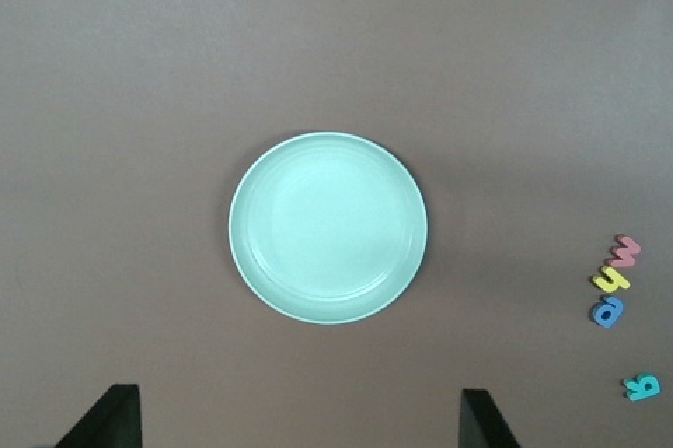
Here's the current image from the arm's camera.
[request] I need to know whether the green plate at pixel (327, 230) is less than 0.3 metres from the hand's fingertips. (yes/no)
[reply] No.
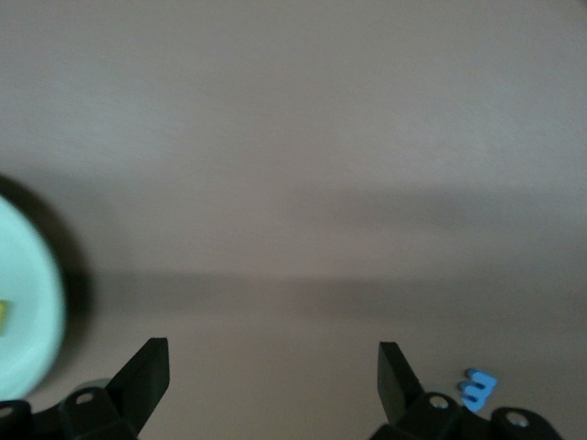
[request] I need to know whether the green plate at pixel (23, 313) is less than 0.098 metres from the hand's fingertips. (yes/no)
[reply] No.
